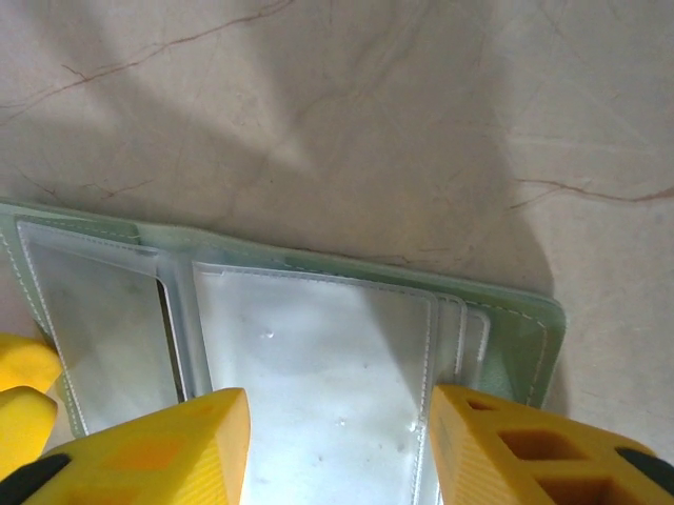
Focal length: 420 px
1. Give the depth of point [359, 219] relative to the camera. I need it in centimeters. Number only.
8.8
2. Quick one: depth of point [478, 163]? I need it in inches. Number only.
3.0
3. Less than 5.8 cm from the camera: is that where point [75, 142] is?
No
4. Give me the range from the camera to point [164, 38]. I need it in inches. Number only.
3.5
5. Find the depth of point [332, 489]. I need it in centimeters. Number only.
11.4
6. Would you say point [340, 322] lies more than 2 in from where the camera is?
Yes
